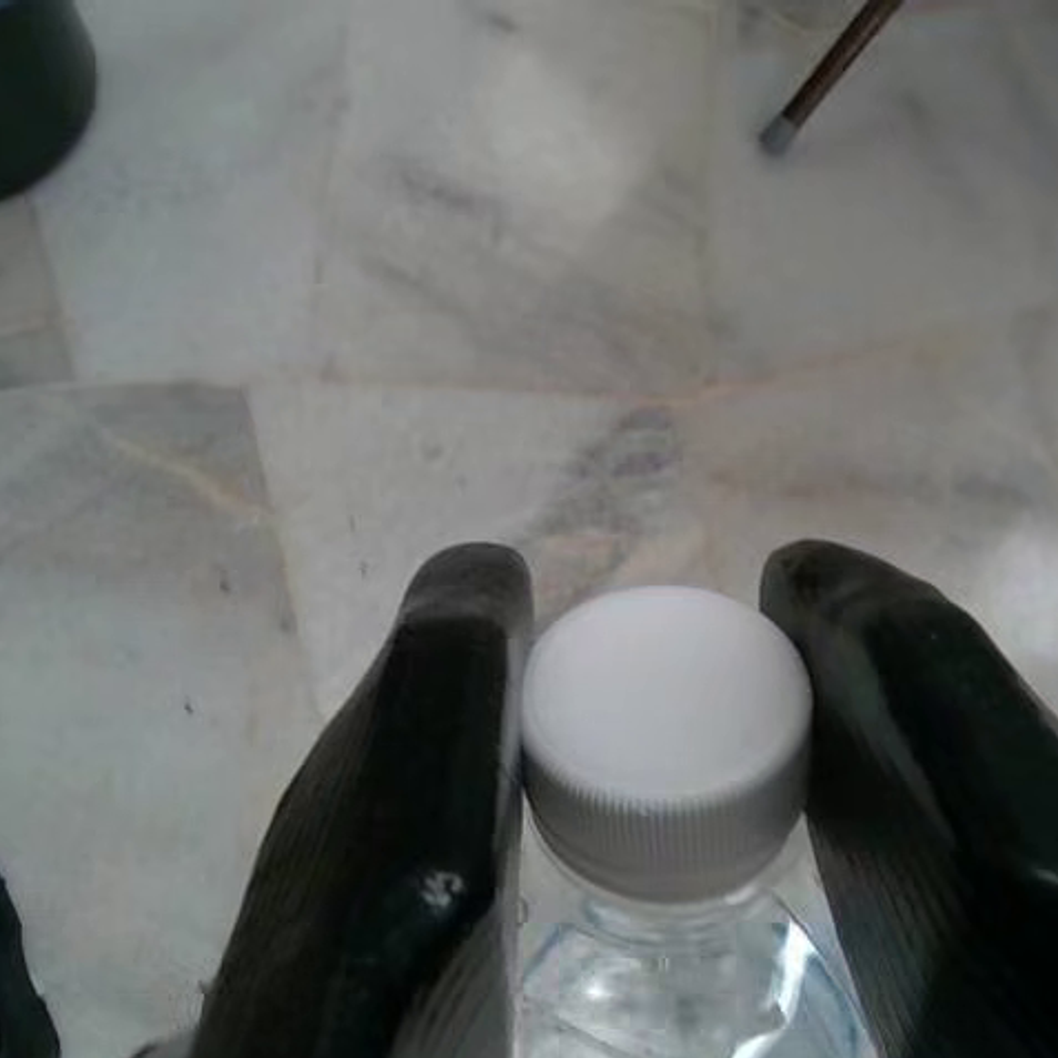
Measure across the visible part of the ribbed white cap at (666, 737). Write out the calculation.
Physical span ≈ 3.0 cm
Edge pixels: (666, 588), (666, 901)
Span in pixels = 901 - 588 = 313 px
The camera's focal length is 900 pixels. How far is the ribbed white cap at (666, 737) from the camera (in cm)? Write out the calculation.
Distance from the camera = focal length · physical span / span in pixels = 900 · 3.0 / 313 = 8.6 cm
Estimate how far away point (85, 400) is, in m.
0.697
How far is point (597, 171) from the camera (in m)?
0.763
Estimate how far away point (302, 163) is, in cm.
74.3
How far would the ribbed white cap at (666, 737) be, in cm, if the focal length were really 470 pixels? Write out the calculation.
Distance from the camera = focal length · physical span / span in pixels = 470 · 3.0 / 313 = 4.5 cm
